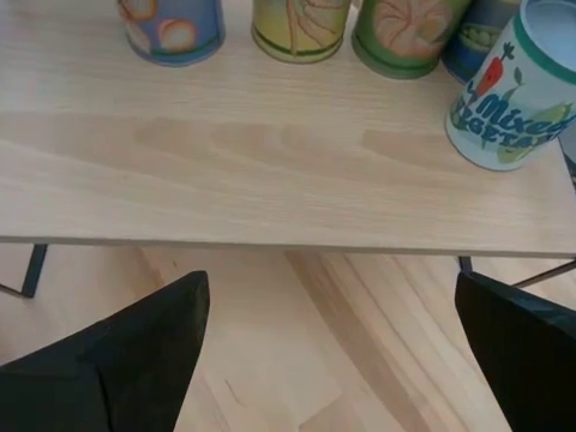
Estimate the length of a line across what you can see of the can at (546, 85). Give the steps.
Real size ~ 6.0 cm
Opposite edges: (502, 30), (575, 121)
Size in pixels = sqrt((575 - 502)**2 + (121 - 30)**2) = 117 px
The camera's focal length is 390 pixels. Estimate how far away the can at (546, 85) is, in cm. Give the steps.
Depth = focal length * real size / size in pixels = 390 * 6.0 / 117 = 20.0 cm
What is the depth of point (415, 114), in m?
0.27
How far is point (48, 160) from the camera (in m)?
0.22
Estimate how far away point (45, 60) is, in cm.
25.2
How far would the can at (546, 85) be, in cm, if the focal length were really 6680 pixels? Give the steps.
Depth = focal length * real size / size in pixels = 6680 * 6.0 / 117 = 342.6 cm
